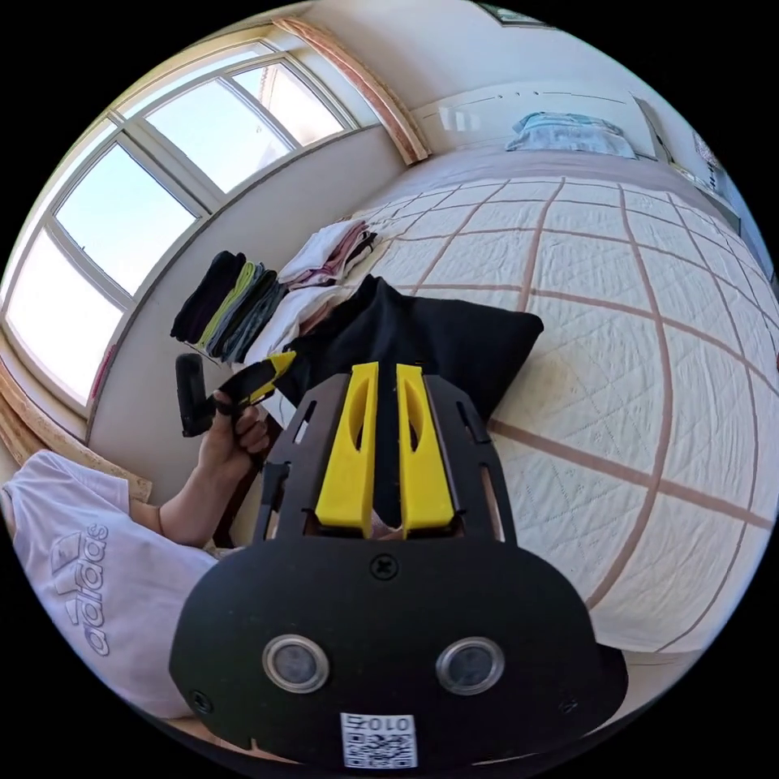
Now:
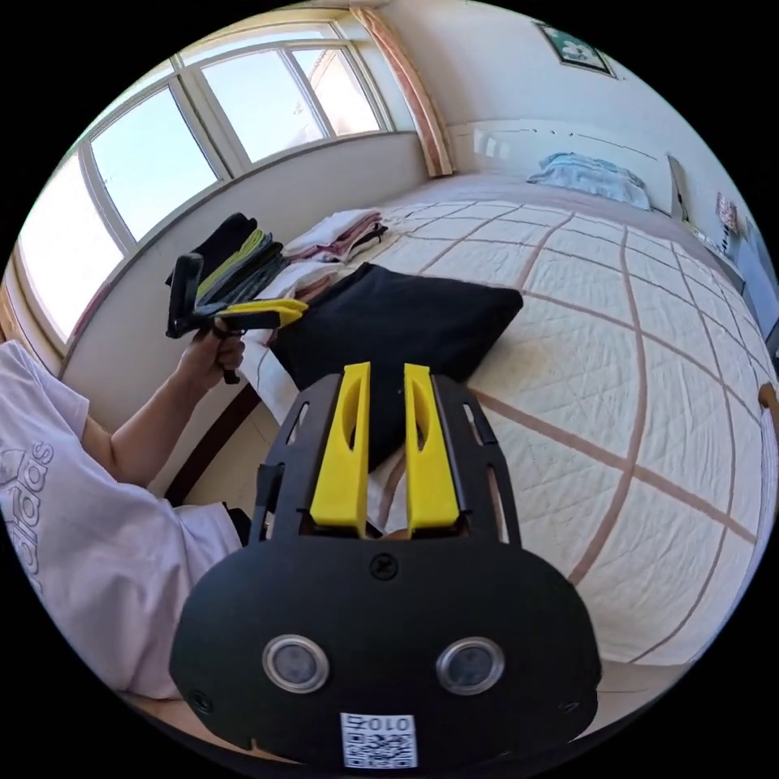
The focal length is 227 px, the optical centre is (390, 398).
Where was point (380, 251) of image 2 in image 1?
[375, 261]
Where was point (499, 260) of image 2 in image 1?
[500, 254]
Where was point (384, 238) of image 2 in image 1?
[375, 245]
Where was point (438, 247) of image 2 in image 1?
[433, 248]
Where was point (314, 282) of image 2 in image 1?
[316, 311]
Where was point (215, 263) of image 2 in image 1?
[214, 306]
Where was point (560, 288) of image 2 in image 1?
[570, 279]
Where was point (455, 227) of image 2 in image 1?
[446, 220]
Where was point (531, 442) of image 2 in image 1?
[557, 471]
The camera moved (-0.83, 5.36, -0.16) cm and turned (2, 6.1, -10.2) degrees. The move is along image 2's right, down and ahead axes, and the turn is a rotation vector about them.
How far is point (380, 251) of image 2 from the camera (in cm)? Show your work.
Same point in image 1: (375, 261)
Lens distortion: too large to triangulate
Depth by eye ~ 52.9 cm
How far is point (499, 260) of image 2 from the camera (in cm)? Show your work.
Same point in image 1: (500, 254)
Lens distortion: too large to triangulate
Depth by eye ~ 34.7 cm
